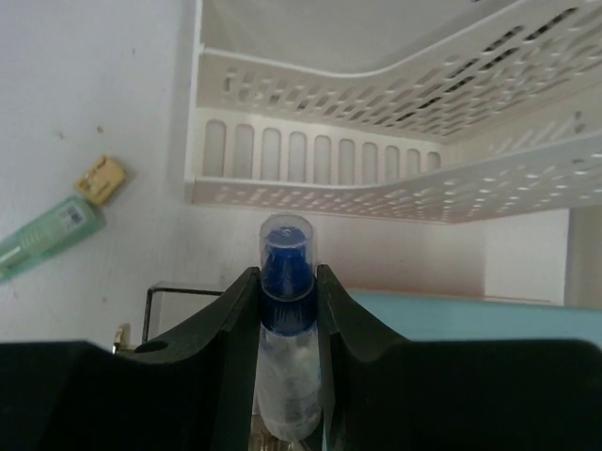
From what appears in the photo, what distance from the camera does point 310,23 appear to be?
0.787 ft

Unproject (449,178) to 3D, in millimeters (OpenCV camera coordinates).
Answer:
(81, -27, 206)

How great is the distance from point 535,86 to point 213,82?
220 mm

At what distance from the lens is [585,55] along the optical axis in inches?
8.26

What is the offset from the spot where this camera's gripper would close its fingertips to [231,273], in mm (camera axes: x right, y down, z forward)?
(-53, 18, 155)

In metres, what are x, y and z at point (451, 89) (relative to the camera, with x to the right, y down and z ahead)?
(0.104, -0.097, 0.257)

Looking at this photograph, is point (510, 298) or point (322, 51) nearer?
point (322, 51)

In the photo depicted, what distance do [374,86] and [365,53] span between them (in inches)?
0.91

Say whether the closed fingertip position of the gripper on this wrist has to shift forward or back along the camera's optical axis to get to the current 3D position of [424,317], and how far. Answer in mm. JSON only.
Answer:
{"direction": "forward", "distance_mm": 36}

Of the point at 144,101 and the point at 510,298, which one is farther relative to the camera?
the point at 510,298

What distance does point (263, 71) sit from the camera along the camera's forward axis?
0.246m

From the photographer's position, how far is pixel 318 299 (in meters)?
0.120

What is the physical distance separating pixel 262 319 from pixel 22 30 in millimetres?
297

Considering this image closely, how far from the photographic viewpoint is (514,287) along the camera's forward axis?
0.391 metres

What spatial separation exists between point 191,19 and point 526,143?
29.3 centimetres

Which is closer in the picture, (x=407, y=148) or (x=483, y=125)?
(x=483, y=125)

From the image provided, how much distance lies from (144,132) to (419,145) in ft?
0.822

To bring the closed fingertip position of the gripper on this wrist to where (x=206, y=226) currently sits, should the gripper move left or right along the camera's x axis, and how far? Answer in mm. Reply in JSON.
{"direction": "left", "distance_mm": 73}

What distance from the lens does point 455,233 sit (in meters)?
0.374

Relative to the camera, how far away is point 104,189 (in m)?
0.269

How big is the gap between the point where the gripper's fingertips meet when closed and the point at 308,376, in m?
0.044

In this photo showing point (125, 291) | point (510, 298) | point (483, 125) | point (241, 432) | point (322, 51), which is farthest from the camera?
point (510, 298)

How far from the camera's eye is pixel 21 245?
0.249 m

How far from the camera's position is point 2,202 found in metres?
0.259

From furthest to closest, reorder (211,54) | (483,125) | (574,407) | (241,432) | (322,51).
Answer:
(483,125)
(322,51)
(211,54)
(241,432)
(574,407)

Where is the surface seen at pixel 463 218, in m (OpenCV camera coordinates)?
(0.143, -0.009, 0.330)

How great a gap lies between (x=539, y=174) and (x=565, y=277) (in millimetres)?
301
